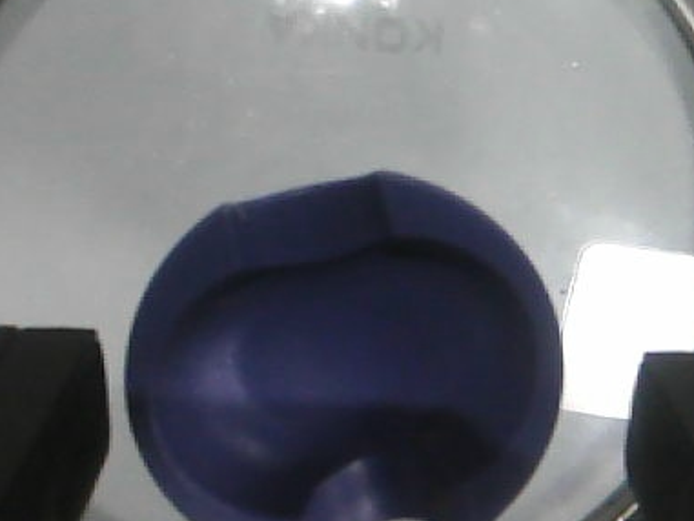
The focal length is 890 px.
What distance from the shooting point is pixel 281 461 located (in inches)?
4.86

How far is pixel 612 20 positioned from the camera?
16.9 centimetres

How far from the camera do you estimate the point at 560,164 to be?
0.18 metres

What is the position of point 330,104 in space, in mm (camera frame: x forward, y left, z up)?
(173, 3, 30)

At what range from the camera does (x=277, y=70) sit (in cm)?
17.1

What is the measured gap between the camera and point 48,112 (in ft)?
0.56

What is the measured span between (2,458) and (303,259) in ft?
0.15

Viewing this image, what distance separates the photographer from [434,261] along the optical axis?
4.74 inches

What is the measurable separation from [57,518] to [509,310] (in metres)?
0.06

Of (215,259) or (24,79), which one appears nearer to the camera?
(215,259)

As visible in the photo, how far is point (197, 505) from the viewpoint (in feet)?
0.40

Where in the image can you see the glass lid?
(337, 35)

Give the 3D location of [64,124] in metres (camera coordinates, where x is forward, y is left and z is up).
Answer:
(0.173, 0.054, 0.026)

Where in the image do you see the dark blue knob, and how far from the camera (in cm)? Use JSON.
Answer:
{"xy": [345, 372], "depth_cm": 12.4}

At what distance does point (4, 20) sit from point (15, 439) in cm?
10.6

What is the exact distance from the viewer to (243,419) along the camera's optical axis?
123 mm

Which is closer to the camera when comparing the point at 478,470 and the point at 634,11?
the point at 478,470

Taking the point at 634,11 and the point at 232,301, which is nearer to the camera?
the point at 232,301

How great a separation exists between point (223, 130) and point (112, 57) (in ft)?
0.08
